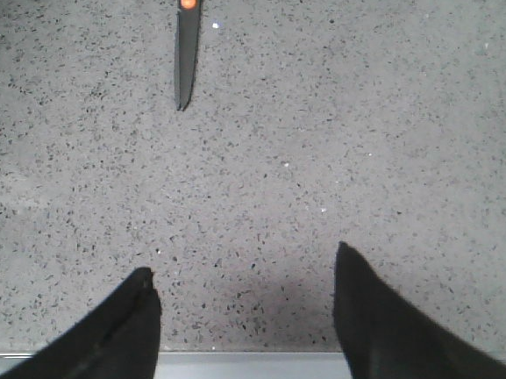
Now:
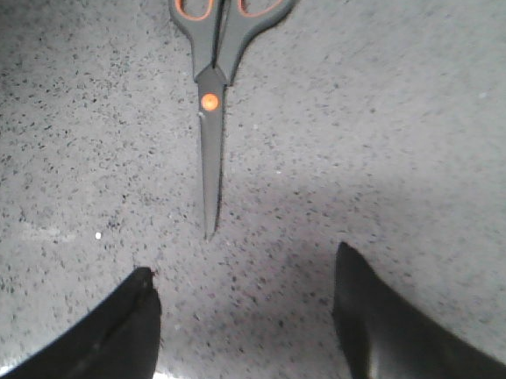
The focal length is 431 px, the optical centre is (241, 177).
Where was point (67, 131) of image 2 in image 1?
[58, 18]
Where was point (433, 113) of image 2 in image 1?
[384, 26]
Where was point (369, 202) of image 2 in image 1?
[328, 89]
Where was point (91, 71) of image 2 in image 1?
out of view
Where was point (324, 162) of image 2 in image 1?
[288, 57]
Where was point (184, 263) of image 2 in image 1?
[160, 127]
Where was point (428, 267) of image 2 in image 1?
[379, 141]
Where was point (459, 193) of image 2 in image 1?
[407, 87]
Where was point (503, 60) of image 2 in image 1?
out of view
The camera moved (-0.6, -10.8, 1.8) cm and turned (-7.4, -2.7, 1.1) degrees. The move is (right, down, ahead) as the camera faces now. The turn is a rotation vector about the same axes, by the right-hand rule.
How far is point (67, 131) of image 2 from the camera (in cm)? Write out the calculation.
In image 1: (58, 18)
Lens distortion: small
Corrected for the turn = (58, 18) rotated by (7.4, 2.7, -1.1) degrees = (68, -41)
Parallax in y = -41 - 131 = -172 px
Pixels from centre = -41 - 177 = -218 px
Depth = (focal length * move down - pixels from centre * move ahead) / parallax = (431 * (-10.8) - (-218) * 1.8) / (-172) = (-4654.8 - (-392.4)) / (-172) = -4262.4 / (-172) = 24.8 cm
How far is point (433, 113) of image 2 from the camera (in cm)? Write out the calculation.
In image 1: (384, 26)
Lens distortion: small
Corrected for the turn = (384, 26) rotated by (7.4, 2.7, -1.1) degrees = (412, -46)
Parallax in y = -46 - 113 = -159 px
Pixels from centre = -46 - 177 = -223 px
Depth = (focal length * move down - pixels from centre * move ahead) / parallax = (431 * (-10.8) - (-223) * 1.8) / (-159) = (-4654.8 - (-401.4)) / (-159) = -4253.4 / (-159) = 26.8 cm
